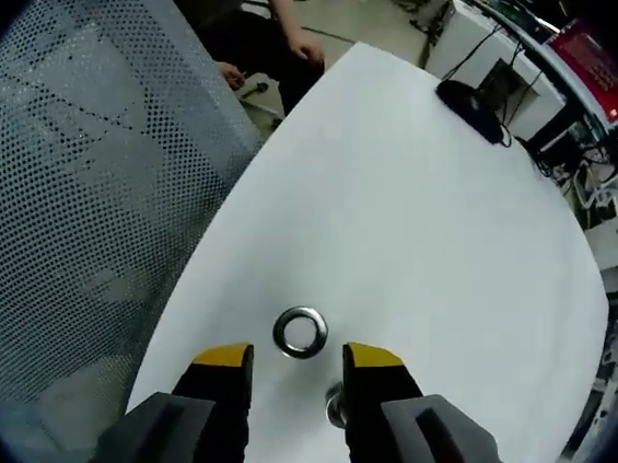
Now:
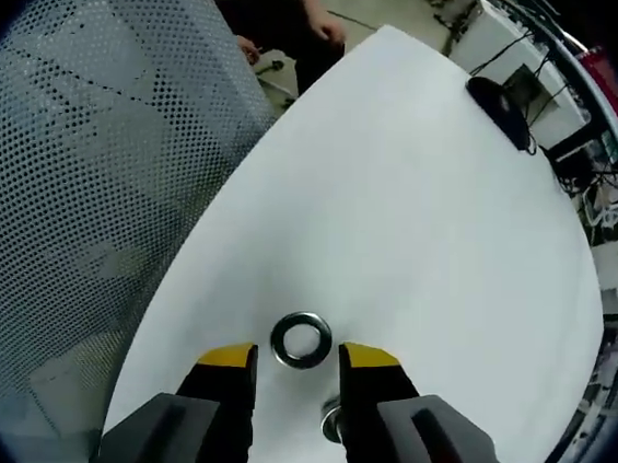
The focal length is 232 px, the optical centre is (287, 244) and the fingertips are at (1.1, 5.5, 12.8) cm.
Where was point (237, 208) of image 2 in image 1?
[236, 222]
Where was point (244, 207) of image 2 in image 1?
[242, 221]
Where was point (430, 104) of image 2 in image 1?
[404, 113]
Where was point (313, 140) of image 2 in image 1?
[299, 156]
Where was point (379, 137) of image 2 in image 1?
[358, 148]
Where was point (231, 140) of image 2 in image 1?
[224, 164]
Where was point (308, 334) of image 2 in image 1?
[305, 326]
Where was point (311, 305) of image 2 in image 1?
[307, 301]
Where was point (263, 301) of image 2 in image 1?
[264, 302]
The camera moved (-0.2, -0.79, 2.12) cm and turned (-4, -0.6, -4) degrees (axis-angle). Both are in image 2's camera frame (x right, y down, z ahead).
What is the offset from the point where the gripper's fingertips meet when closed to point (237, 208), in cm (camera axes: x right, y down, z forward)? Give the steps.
Match in image 1: (236, 222)
Lens distortion: small
Corrected for the turn = (236, 222) rotated by (4, 0.6, 4) degrees = (240, 202)
Disparity in y = 202 - 208 = -6 px, too small to triangulate
Depth ≈ 14.3 cm
Right of the camera = (x - centre x) · depth / focal length = (237 - 287) · 14.3 / 232 = -3.1 cm
Down from the camera = (y - centre y) · depth / focal length = (208 - 244) · 14.3 / 232 = -2.2 cm
From the fingertips = (right, down, depth) - fingertips = (-3.1, -2.2, 14.3) - (1.1, 5.5, 12.8) = (-4.2, -7.7, 1.5) cm
Would closing now pinch that exact spot? no
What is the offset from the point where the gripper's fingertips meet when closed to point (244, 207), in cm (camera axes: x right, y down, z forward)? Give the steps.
Match in image 1: (242, 221)
Lens distortion: small
Corrected for the turn = (242, 221) rotated by (4, 0.6, 4) degrees = (246, 202)
Disparity in y = 202 - 207 = -5 px, too small to triangulate
Depth ≈ 14.3 cm
Right of the camera = (x - centre x) · depth / focal length = (244 - 287) · 14.3 / 232 = -2.7 cm
Down from the camera = (y - centre y) · depth / focal length = (207 - 244) · 14.3 / 232 = -2.3 cm
From the fingertips = (right, down, depth) - fingertips = (-2.7, -2.3, 14.3) - (1.1, 5.5, 12.8) = (-3.8, -7.8, 1.5) cm
Would closing now pinch that exact spot? no
